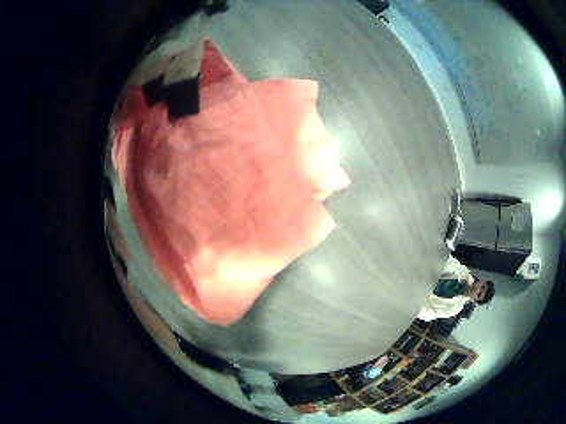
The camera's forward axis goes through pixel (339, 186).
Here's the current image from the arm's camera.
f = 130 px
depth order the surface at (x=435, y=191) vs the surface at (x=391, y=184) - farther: the surface at (x=435, y=191)
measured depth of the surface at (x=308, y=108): 15.7 cm
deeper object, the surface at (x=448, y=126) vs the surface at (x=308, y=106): the surface at (x=448, y=126)
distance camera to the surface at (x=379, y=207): 25.0 cm
